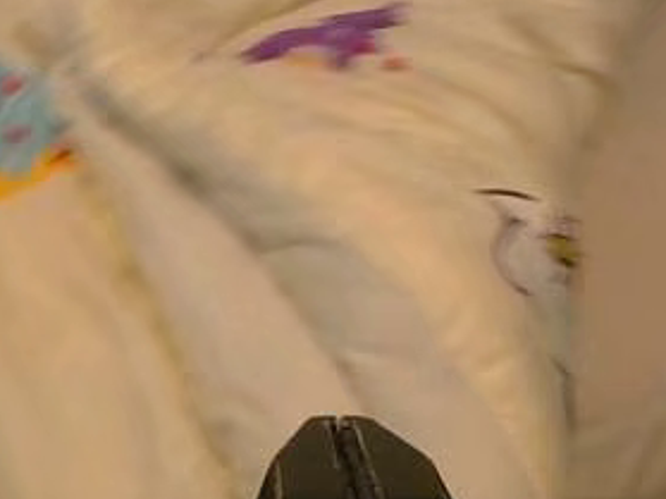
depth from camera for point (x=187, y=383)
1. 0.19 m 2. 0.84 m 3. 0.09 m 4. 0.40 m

4. 0.40 m

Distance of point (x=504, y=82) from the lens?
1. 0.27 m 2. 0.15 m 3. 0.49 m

3. 0.49 m

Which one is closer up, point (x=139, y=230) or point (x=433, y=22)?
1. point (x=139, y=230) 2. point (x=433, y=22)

1. point (x=139, y=230)

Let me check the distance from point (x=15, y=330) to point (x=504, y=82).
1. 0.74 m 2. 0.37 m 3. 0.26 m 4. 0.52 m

3. 0.26 m

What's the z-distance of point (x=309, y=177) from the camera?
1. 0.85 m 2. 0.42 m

2. 0.42 m

